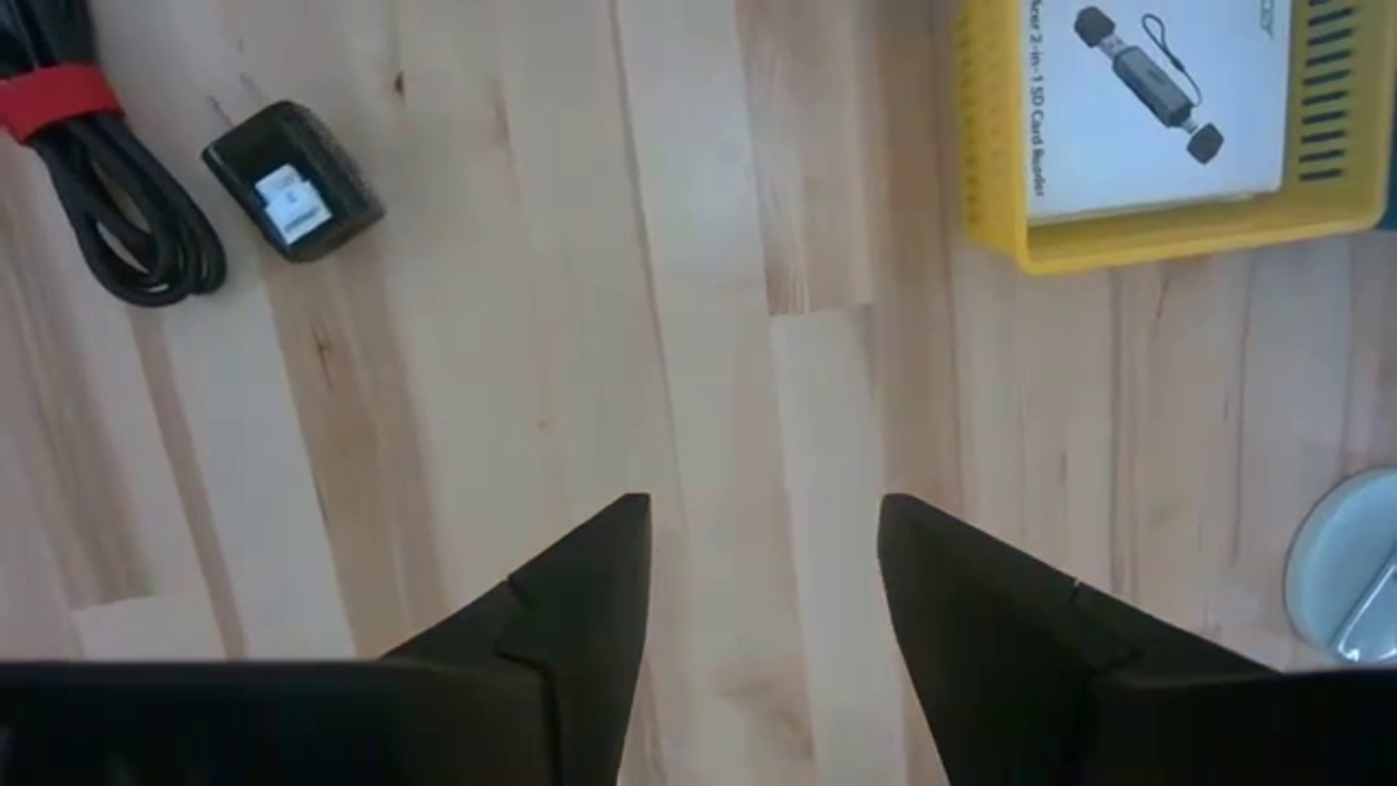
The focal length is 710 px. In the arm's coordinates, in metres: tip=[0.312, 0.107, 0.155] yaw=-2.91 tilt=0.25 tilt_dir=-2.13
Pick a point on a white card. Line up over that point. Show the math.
White card: pixel (1147, 99)
Spot straight below the gripper: (650, 365)
Gap right in the picture ≈ 0.178 m
Gap up in the picture ≈ 0.099 m
Picture right, in the arm's axes = (cos(yaw), sin(yaw)) = (cos(-2.91), sin(-2.91)) = (-0.973, -0.230)
Picture up, in the arm's axes = (-sin(yaw), cos(yaw)) = (0.230, -0.973)
Move = gap right × picture right + gap up × picture up = 0.178 × (-0.973, -0.230) + 0.099 × (0.230, -0.973) = (-0.150, -0.137) m
Goal = tip + move = (0.312, 0.107) + (-0.150, -0.137) = (0.162, -0.030) m
Length of the move = √((-0.150)² + (-0.137)²) = 0.203 m
Lined up to begin with (within 0.02 m)? 0.203 ≥ 0.02, so no
